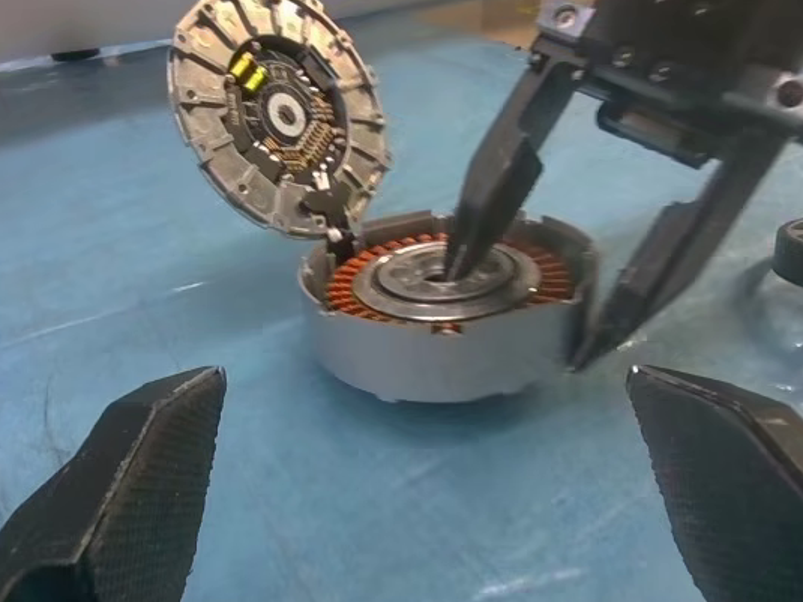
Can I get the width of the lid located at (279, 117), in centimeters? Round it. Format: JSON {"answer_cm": 8}
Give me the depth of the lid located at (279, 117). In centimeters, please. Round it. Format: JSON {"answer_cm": 20}
